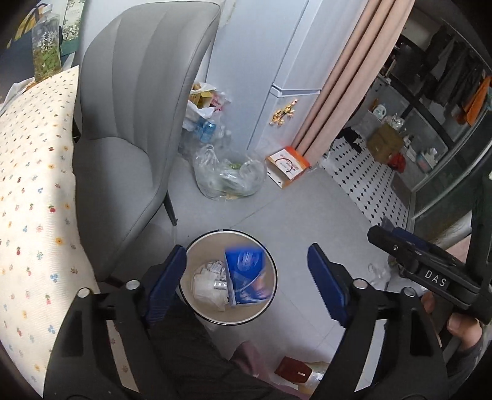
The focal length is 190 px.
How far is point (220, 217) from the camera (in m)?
0.98
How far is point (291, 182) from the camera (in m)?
1.21
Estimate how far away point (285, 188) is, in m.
1.22
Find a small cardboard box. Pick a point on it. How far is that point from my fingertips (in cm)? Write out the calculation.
Where the fingertips would meet: pixel (245, 246), depth ≈ 13.1 cm
Small cardboard box: pixel (286, 166), depth ≈ 117.2 cm
Ahead = object depth - fingertip depth = 117.2 - 13.1 = 104.1 cm
Right of the fingertips ≈ 25.4 cm
Down from the fingertips ≈ -23.2 cm
Total distance = √(ahead² + right² + down²) = √(104.1² + 25.4² + (-23.2)²) = 109.6 cm
